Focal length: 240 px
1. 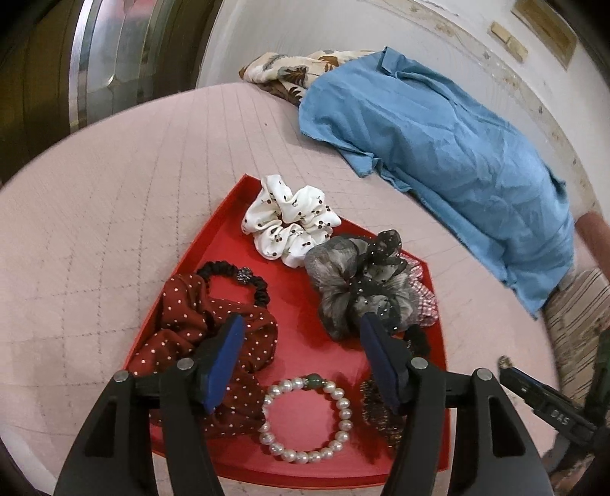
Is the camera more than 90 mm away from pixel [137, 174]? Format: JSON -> {"estimate": true}
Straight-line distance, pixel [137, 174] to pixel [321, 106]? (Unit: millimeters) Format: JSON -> {"estimate_mm": 404}
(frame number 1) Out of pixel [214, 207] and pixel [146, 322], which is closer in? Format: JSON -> {"estimate": "pixel [146, 322]"}
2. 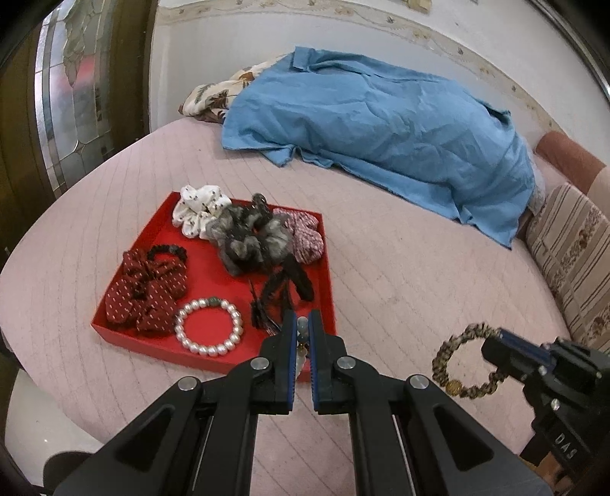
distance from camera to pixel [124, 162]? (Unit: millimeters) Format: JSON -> {"estimate_mm": 423}
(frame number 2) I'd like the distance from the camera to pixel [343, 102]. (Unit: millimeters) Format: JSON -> {"estimate_mm": 536}
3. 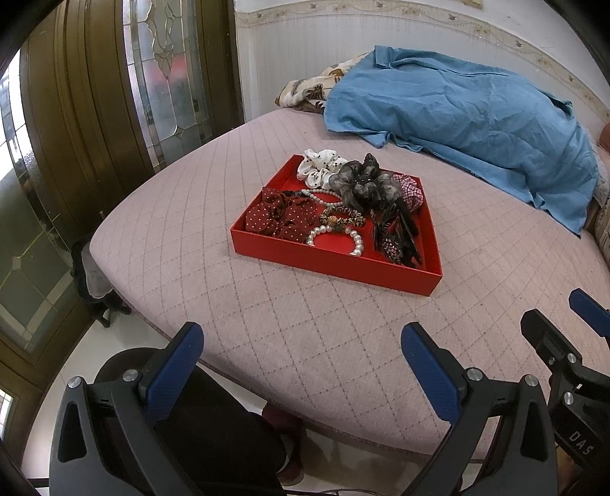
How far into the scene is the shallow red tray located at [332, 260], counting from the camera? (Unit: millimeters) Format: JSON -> {"estimate_mm": 242}
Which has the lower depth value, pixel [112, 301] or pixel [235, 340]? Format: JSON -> {"estimate": "pixel [235, 340]"}
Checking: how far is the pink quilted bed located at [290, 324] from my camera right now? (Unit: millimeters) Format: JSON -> {"estimate_mm": 223}
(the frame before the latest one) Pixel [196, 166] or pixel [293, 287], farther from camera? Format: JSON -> {"estimate": "pixel [196, 166]"}
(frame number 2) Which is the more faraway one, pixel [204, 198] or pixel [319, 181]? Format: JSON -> {"estimate": "pixel [319, 181]"}
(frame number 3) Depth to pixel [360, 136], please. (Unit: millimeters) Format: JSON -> {"estimate_mm": 580}
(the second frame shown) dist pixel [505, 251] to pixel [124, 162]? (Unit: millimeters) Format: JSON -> {"estimate_mm": 1075}
